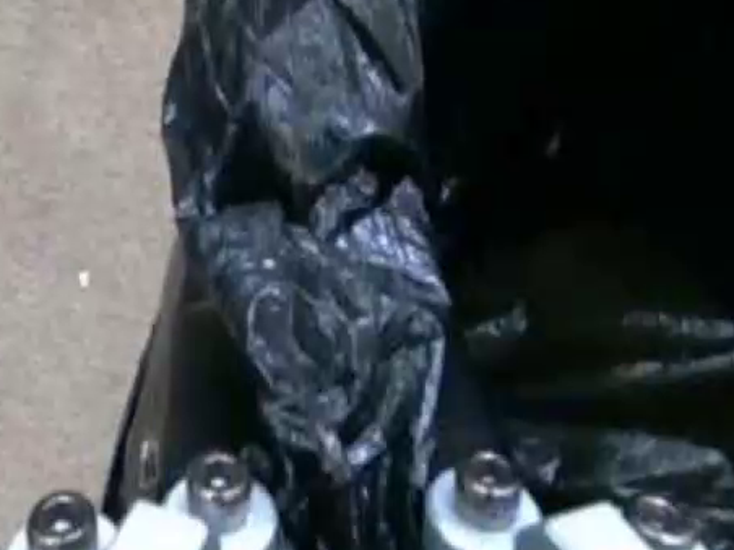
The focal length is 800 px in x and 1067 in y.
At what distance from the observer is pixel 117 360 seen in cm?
35.6

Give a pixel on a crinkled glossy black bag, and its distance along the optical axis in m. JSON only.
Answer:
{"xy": [330, 203], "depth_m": 0.112}

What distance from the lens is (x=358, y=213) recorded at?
0.113 metres

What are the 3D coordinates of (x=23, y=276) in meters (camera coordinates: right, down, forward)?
(-0.161, 0.000, 0.352)

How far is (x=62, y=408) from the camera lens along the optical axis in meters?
0.342

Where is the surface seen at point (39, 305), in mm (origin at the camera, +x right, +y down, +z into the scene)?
(-152, 11, 351)

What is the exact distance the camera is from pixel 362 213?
11.3 cm

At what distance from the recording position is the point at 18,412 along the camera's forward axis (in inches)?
13.20

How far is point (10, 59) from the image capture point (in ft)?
1.243

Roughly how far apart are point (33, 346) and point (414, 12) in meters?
0.276

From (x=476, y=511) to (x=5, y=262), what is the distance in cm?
31.7

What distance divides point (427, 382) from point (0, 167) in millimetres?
320

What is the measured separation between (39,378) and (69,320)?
0.97 inches

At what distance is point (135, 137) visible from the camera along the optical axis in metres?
0.388

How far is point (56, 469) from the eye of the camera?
13.15 inches
